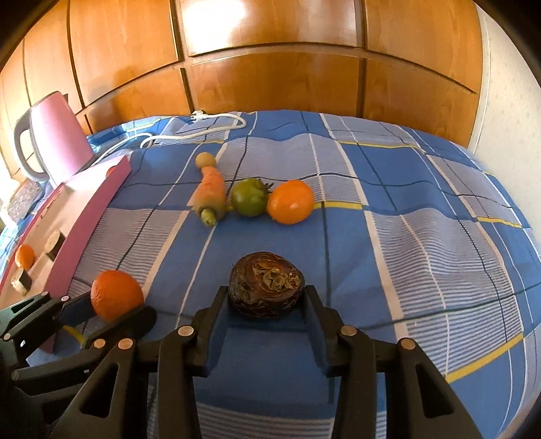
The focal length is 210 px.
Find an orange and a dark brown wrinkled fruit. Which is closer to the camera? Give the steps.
Orange: at (291, 202), depth ≈ 15.4 cm
Dark brown wrinkled fruit: at (266, 285), depth ≈ 10.5 cm
Depths: 10.5 < 15.4
Closer to the camera: dark brown wrinkled fruit
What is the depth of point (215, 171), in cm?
21.1
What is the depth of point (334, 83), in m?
0.333
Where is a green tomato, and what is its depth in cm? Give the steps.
Pixel: (249, 199)
Edge pixels: (245, 216), (252, 177)
Span in pixels = √((252 − 245)² + (216 − 177)²) = 40 px
Actual span ≈ 3.3 cm
Distance from the camera = focal length × actual span ÷ span in pixels = 210 × 3.3 ÷ 40 = 17.3 cm
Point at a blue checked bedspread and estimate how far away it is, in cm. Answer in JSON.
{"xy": [406, 209], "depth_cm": 16.7}
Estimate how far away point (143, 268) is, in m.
0.146
